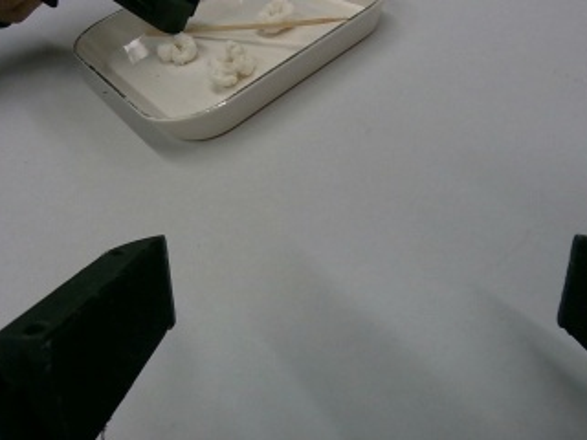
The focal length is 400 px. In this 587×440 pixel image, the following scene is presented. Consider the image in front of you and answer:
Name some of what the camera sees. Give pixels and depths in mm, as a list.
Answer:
- tray [307, 70]: 198 mm

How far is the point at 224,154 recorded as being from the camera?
0.600ft

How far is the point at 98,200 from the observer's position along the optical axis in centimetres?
18.4

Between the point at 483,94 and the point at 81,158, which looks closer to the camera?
the point at 483,94

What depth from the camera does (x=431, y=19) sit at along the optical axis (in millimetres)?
212

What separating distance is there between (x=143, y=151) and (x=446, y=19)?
173mm

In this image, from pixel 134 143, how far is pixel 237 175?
66 millimetres

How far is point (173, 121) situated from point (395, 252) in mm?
110

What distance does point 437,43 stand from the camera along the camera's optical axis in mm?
198

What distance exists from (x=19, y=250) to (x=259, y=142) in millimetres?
110

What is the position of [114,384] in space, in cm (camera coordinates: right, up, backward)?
(-3.0, -2.8, -7.1)

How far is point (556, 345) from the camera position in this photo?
0.329 ft

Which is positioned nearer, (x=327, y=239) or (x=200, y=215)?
(x=327, y=239)

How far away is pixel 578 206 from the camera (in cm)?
12.3

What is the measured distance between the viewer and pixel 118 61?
10.29 inches

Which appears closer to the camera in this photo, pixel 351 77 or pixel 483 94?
pixel 483 94

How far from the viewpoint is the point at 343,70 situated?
7.93 inches

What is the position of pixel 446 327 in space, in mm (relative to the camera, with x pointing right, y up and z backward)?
(44, -31, -111)
